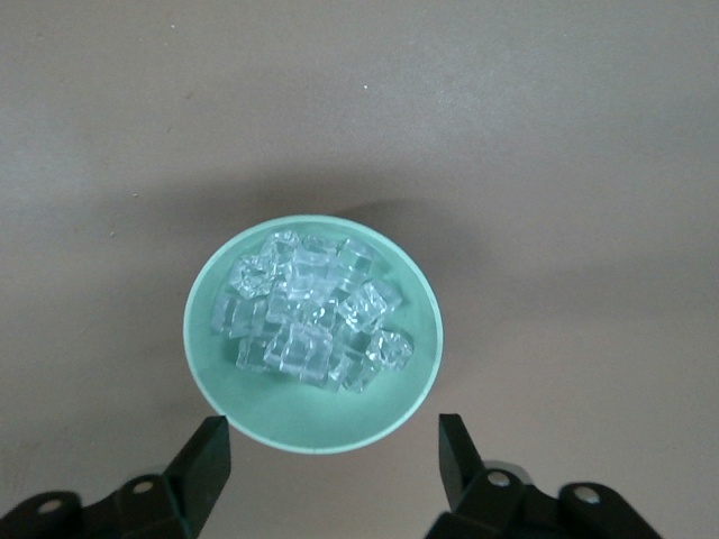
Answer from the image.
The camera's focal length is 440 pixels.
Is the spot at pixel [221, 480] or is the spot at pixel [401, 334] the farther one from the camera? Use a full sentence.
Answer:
Comparing how far the spot at pixel [221, 480] and the spot at pixel [401, 334] are from the camera, the farther is the spot at pixel [401, 334].
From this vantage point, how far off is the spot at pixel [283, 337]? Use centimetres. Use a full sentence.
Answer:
The distance between the lens and the spot at pixel [283, 337] is 24.9 cm.
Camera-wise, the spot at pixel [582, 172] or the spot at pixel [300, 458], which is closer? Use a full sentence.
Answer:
Comparing how far the spot at pixel [582, 172] and the spot at pixel [300, 458] are from the camera, the nearer is the spot at pixel [582, 172].
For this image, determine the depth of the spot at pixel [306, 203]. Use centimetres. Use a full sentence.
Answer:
The depth of the spot at pixel [306, 203] is 25.9 cm.
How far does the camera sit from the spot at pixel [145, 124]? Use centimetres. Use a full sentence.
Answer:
The image puts the spot at pixel [145, 124] at a depth of 24.7 cm.
